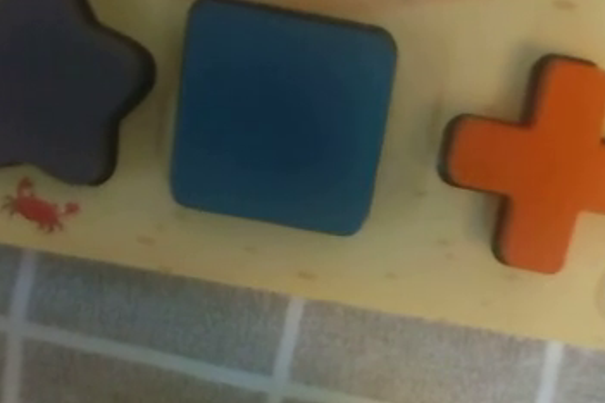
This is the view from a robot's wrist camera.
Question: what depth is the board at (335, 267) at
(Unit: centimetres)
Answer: Approximately 18 centimetres.

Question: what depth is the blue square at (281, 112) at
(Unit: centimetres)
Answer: Approximately 17 centimetres.

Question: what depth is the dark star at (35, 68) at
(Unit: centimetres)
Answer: Approximately 17 centimetres.

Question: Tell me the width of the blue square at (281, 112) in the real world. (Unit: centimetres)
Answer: Approximately 3 centimetres.

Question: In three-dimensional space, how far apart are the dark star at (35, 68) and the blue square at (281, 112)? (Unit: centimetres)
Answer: Approximately 4 centimetres.

